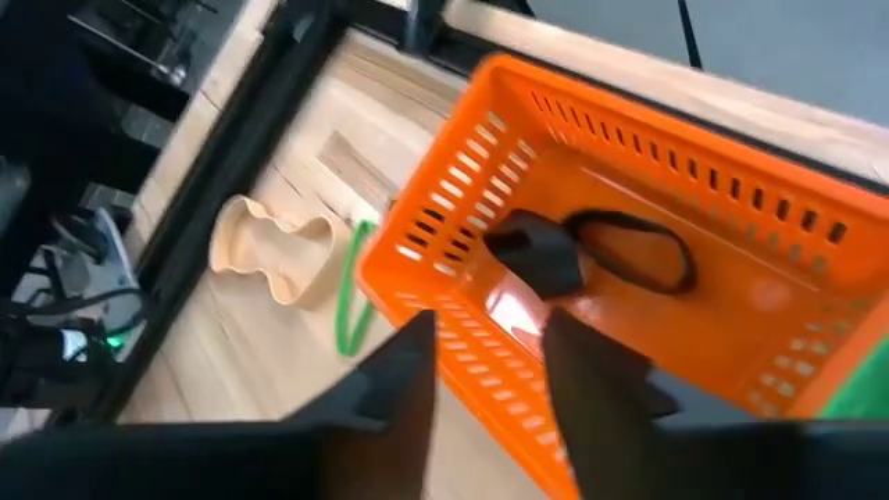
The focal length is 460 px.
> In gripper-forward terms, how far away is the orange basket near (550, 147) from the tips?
About 12.2 centimeters.
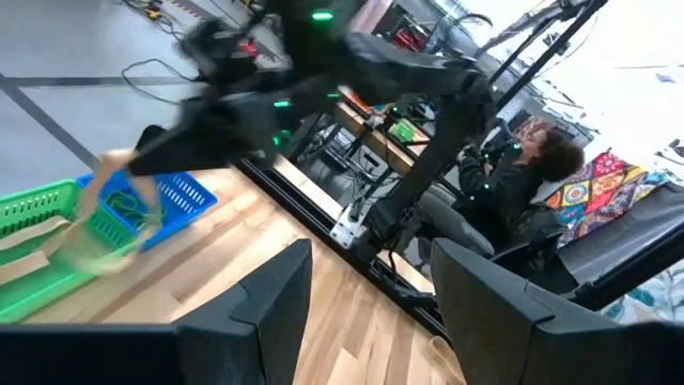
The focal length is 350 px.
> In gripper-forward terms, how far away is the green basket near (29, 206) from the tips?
About 25.0 centimeters.
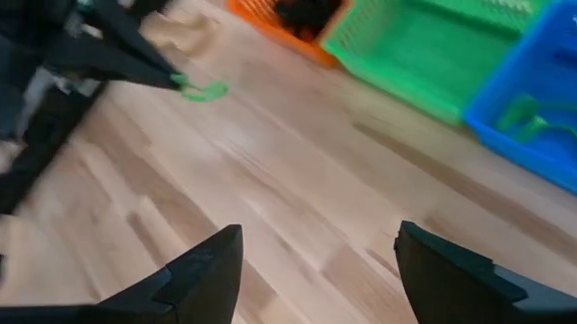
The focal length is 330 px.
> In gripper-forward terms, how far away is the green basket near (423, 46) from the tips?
About 25.9 centimeters.
